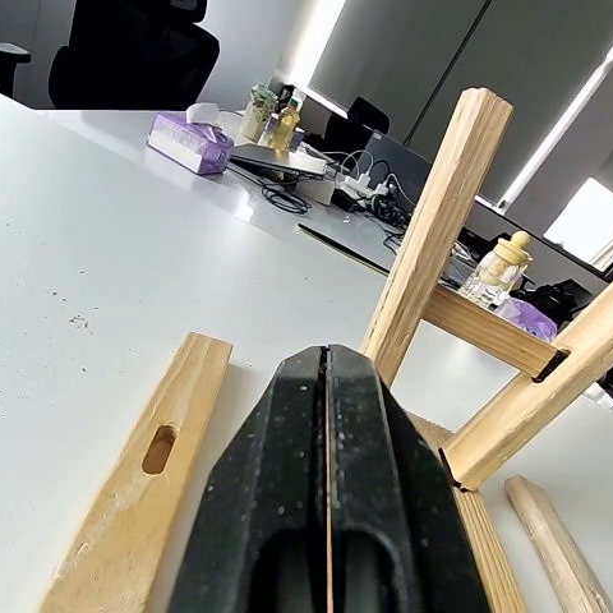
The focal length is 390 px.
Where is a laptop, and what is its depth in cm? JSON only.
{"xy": [249, 156], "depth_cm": 86.1}
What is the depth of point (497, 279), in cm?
84.8
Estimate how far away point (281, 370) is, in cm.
8.2
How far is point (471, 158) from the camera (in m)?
0.196
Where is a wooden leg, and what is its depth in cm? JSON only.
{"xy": [476, 127], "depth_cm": 19.1}
